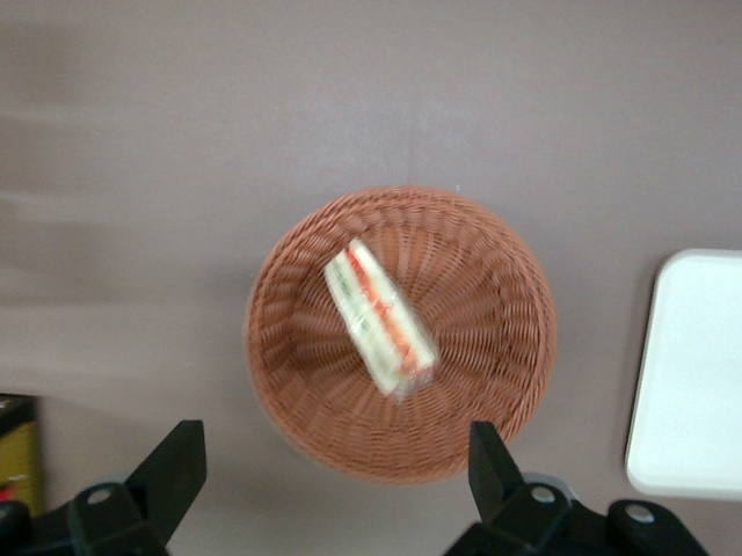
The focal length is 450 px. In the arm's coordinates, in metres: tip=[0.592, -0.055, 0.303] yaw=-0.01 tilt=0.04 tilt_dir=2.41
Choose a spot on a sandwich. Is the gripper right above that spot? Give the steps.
Sandwich: at (378, 315)
Spot straight below the gripper: (365, 308)
Gap right in the image ≈ 0.011 m
Gap up in the image ≈ -0.006 m
Image right, in the arm's axes = (cos(yaw), sin(yaw)) = (cos(-0.01), sin(-0.01)) = (1.000, -0.010)
Image up, in the arm's axes = (-sin(yaw), cos(yaw)) = (0.010, 1.000)
Move = gap right · image right + gap up · image up = 0.011 · (1.000, -0.010) + (-0.006) · (0.010, 1.000) = (0.011, -0.006) m
Goal = tip + move = (0.592, -0.055) + (0.011, -0.006) = (0.603, -0.061) m
Length of the move = √(0.011² + (-0.006)²) = 0.013 m
Lined up (within 0.02 m)? 0.013 < 0.02, so yes
